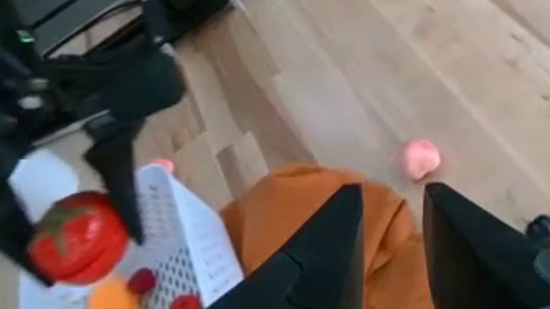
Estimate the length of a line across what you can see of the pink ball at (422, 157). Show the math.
Physical size ≈ 3.2 cm
Edges: (422, 139), (422, 179)
Apparent size = 179 - 139 = 40 px
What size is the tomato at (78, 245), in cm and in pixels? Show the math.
Physical size ≈ 5.0 cm
Edges: (57, 203), (95, 279)
Apparent size = sqrt((95 - 57)^2 + (279 - 203)^2) = 85 px
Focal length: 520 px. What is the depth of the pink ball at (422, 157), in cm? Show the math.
Depth = focal length * physical size / apparent size = 520 * 3.2 / 40 = 41.6 cm
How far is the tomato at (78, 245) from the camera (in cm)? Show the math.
Depth = focal length * physical size / apparent size = 520 * 5.0 / 85 = 30.6 cm
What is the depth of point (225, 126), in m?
0.552
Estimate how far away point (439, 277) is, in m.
0.091
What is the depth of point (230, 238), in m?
0.451
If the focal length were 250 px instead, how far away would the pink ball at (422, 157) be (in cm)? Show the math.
Depth = focal length * physical size / apparent size = 250 * 3.2 / 40 = 20.0 cm
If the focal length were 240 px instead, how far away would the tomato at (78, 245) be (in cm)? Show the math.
Depth = focal length * physical size / apparent size = 240 * 5.0 / 85 = 14.1 cm
